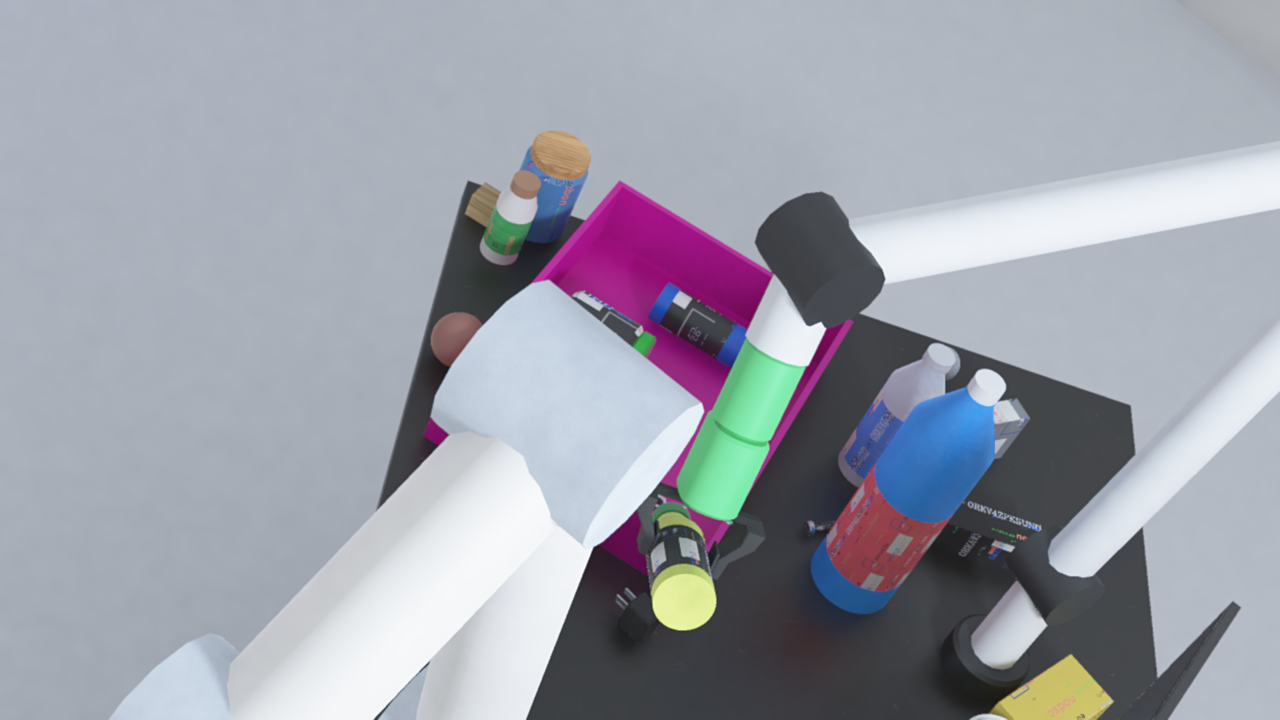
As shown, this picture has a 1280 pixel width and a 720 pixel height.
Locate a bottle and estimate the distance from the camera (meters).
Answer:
[680,570], 1.348 meters

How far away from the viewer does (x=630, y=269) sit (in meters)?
2.142

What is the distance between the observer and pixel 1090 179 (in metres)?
1.375

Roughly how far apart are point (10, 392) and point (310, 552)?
19.39 inches

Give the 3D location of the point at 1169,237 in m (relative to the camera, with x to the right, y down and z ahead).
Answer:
(1.108, -0.256, 4.037)

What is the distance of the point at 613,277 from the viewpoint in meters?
2.124

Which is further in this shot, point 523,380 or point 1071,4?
point 1071,4

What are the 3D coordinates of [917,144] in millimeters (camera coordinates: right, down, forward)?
(569, -442, 3953)

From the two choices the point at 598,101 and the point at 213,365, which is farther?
the point at 598,101

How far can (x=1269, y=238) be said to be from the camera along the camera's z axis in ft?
13.656

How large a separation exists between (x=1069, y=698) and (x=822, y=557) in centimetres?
27.3

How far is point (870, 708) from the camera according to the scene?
1.851 m

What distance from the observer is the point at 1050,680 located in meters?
1.849

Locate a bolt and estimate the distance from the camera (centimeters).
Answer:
(813, 527), 196.2 centimeters

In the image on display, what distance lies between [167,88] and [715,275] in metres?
1.529

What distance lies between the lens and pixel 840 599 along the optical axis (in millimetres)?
1915

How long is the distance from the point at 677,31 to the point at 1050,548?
2.314 meters

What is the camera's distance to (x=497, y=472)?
100.8 cm

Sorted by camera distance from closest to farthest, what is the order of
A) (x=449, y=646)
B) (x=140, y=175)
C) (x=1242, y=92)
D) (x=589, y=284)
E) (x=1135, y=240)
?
1. (x=449, y=646)
2. (x=589, y=284)
3. (x=140, y=175)
4. (x=1135, y=240)
5. (x=1242, y=92)
